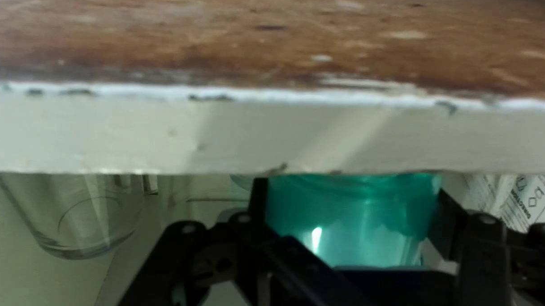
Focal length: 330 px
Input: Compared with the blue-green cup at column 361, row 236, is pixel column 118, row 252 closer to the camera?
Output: No.
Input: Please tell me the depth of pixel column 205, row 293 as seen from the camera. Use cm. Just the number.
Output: 11.5
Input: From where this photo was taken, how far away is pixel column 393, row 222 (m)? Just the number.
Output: 0.129
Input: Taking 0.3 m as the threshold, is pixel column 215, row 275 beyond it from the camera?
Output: No.
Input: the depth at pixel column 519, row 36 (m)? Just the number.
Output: 0.146
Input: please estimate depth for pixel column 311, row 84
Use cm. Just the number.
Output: 7.7
